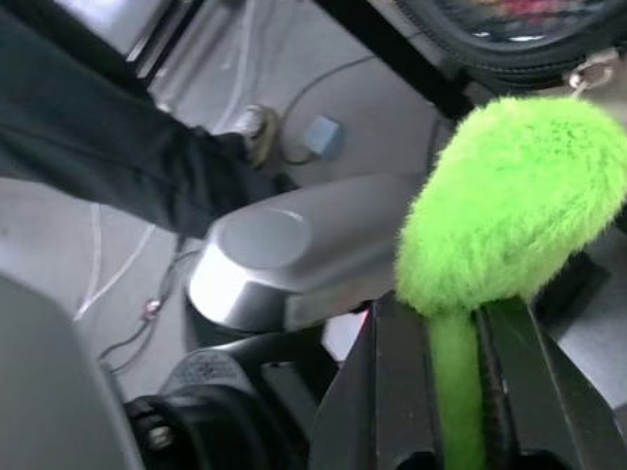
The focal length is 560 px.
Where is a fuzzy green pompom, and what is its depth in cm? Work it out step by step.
Pixel: (535, 173)
Edges: (450, 309), (581, 101)
Span in pixels = sqrt((581 - 450)^2 + (309 - 101)^2) = 246 px
Real span: about 3.5 cm
Depth = focal length * real span / span in pixels = 560 * 3.5 / 246 = 8.0 cm
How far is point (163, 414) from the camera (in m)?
0.166
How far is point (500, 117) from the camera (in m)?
0.079
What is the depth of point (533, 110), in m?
0.078
